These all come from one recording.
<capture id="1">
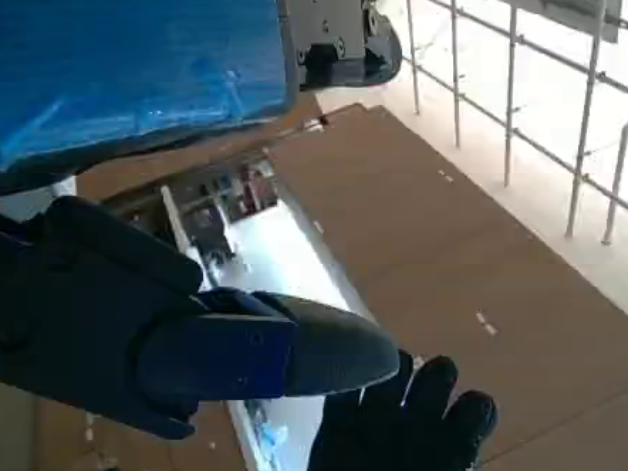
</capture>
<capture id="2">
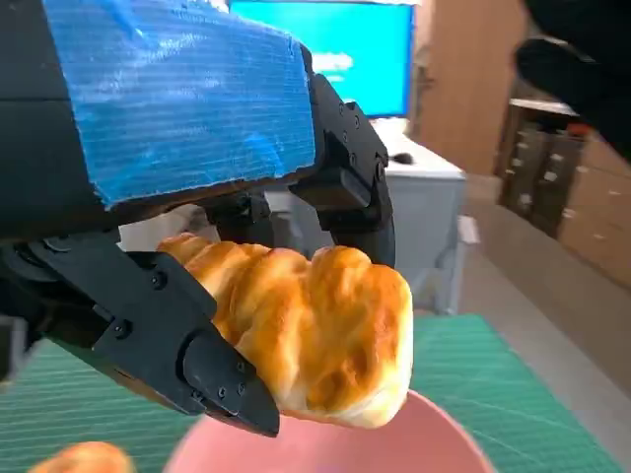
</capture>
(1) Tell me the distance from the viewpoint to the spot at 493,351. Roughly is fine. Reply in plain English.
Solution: It's 0.5 meters away.
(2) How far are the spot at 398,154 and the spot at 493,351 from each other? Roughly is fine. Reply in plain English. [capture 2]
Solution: Estimated: 0.9 meters.
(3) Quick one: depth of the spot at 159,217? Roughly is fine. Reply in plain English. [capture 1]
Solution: The depth is 3.4 meters.
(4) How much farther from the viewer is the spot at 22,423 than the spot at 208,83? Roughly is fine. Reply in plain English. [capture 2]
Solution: Just about 0.3 meters.
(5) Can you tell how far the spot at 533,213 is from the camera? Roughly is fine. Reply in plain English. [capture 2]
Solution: 2.8 meters.
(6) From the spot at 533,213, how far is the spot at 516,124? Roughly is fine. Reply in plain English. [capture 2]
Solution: I'd say 0.8 meters.
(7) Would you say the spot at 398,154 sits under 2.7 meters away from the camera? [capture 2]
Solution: Yes.
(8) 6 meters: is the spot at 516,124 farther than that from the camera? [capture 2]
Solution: No.
